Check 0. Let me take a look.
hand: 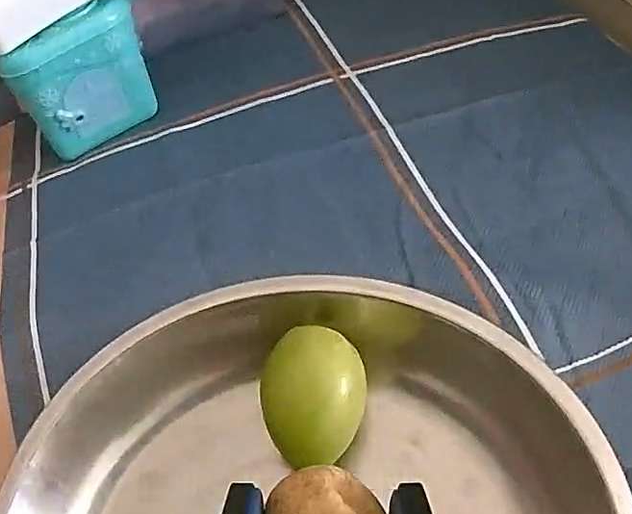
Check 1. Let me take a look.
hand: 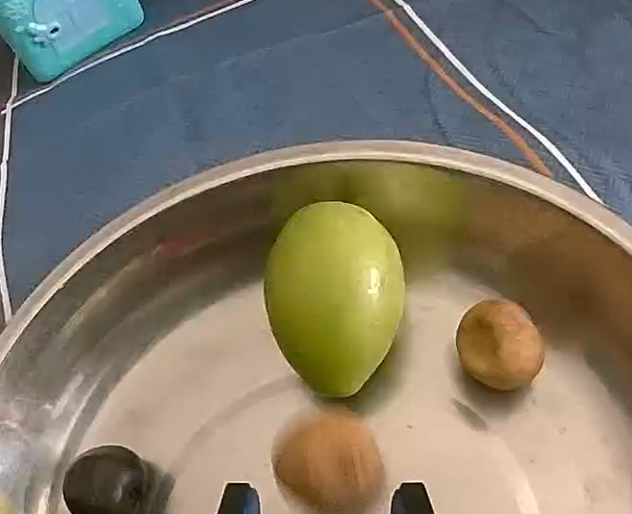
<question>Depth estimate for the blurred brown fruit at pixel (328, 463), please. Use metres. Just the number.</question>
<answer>0.146</answer>
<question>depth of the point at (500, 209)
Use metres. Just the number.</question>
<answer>0.161</answer>
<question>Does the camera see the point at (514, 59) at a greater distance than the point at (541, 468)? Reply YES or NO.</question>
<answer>YES</answer>
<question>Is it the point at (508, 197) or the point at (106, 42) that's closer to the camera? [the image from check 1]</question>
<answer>point at (508, 197)</answer>
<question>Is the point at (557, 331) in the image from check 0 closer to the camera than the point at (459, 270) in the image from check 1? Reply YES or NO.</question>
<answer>NO</answer>
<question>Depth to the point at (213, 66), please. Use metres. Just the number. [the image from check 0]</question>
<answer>0.371</answer>
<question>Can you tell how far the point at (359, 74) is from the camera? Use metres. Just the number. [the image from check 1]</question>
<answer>0.235</answer>
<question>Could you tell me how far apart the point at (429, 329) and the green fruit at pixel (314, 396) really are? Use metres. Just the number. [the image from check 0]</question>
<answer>0.050</answer>
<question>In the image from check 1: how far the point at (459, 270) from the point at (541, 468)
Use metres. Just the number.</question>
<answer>0.062</answer>
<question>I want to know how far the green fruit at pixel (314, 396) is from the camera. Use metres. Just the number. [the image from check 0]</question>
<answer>0.199</answer>
